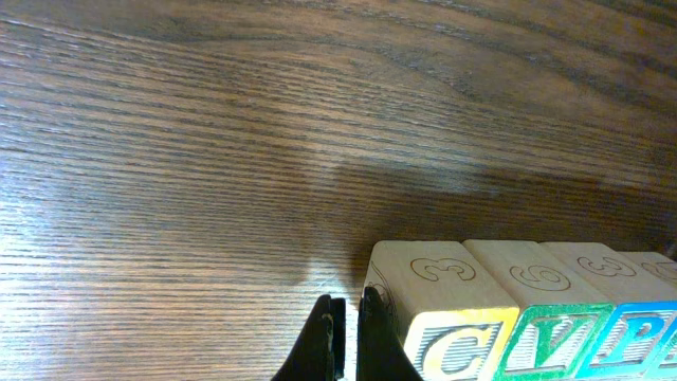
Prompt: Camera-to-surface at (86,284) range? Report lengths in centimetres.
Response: Approximately 9.1 cm

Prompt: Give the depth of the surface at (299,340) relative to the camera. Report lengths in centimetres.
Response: Approximately 6.8 cm

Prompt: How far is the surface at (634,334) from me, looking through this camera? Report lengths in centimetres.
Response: Approximately 10.1 cm

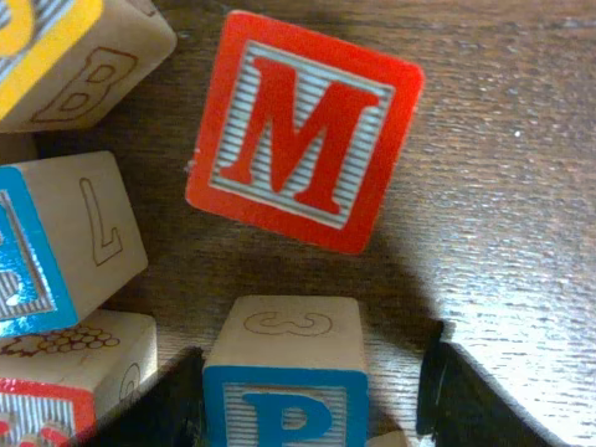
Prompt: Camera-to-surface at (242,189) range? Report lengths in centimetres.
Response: Approximately 6.5 cm

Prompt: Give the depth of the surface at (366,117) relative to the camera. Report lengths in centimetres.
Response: Approximately 6.1 cm

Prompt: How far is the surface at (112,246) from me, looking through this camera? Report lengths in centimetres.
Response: Approximately 8.8 cm

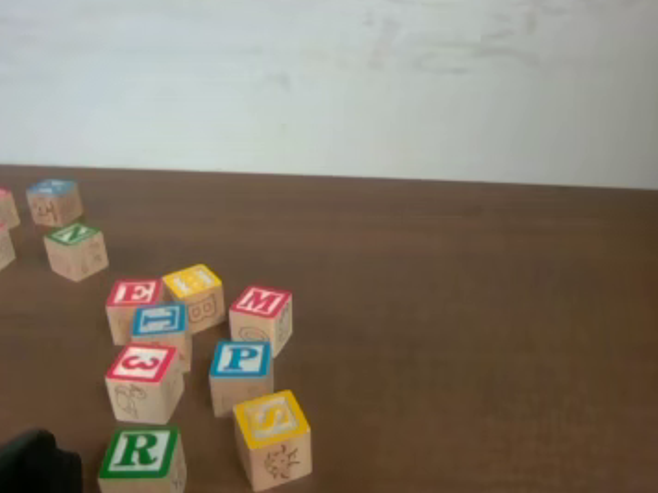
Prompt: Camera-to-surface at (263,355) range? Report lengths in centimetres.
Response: Approximately 33.1 cm

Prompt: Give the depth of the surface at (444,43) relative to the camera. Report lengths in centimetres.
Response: Approximately 55.7 cm

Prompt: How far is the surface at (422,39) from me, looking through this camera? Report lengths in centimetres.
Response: Approximately 55.7 cm

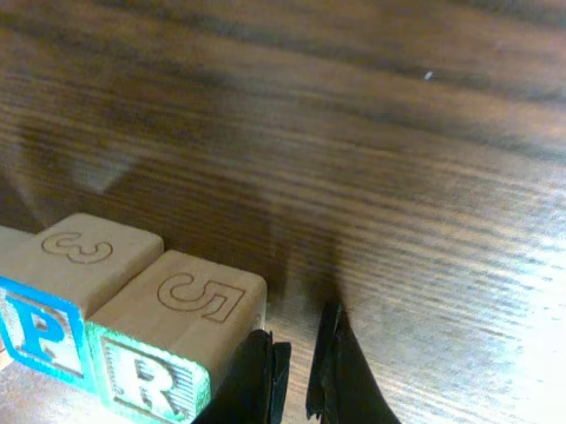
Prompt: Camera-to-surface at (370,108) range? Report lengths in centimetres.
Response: Approximately 7.3 cm

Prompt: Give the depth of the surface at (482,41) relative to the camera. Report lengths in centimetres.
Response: Approximately 6.2 cm

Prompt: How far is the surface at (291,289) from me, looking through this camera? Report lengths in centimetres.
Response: Approximately 9.7 cm

